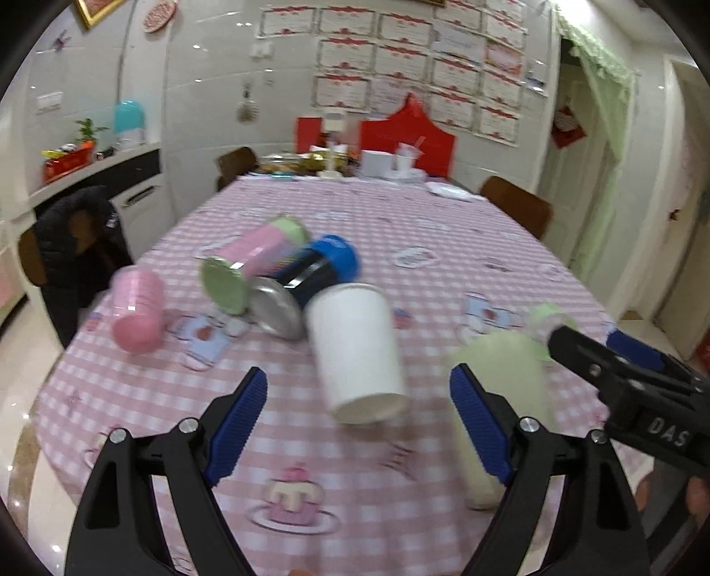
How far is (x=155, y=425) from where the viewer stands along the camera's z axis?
0.154 meters

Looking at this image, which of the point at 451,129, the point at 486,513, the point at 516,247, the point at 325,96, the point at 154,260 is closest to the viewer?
the point at 486,513

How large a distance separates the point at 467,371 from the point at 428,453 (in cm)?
10.9

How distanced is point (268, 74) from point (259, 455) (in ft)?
4.753

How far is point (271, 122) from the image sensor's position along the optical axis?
1.090 m

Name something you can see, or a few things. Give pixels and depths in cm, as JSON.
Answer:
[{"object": "pink-green tumbler", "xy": [252, 262], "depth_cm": 25.2}, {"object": "white paper cup", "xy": [356, 349], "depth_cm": 17.8}, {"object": "small pink cup", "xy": [136, 310], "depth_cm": 18.7}]

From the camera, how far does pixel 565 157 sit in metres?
1.575

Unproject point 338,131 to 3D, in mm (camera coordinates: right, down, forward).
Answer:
(-55, -498, 717)

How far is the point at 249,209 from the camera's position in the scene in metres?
0.525

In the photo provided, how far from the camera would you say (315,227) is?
47.6 cm

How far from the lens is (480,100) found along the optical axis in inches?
40.61

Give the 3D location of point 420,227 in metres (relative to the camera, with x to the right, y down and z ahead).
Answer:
(0.127, -0.138, 0.527)

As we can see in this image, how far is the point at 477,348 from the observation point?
16.6cm

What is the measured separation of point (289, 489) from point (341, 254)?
216 mm

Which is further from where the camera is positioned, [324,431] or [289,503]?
[324,431]

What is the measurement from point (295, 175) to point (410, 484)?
849 mm

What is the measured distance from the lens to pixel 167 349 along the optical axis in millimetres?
218

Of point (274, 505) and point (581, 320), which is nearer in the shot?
point (274, 505)
